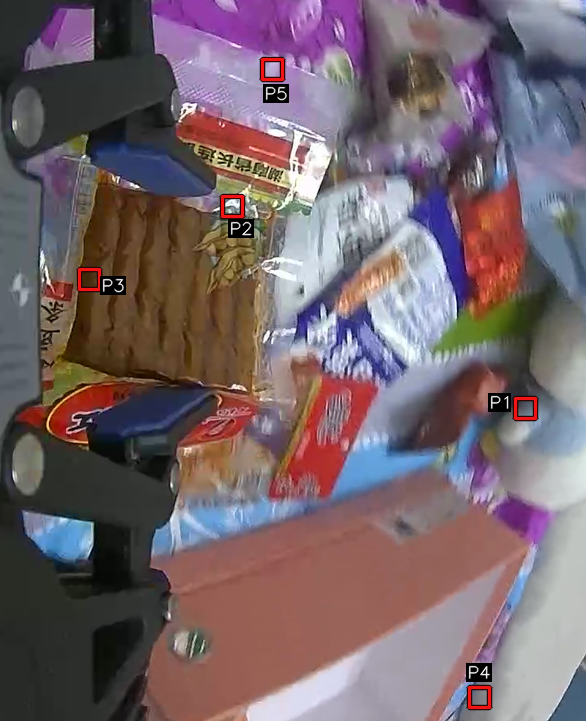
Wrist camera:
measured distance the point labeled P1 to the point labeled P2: 388 millimetres
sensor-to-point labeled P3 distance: 142 millimetres
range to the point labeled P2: 159 millimetres
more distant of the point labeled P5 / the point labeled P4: the point labeled P4
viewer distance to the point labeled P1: 472 millimetres
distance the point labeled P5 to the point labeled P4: 1074 millimetres
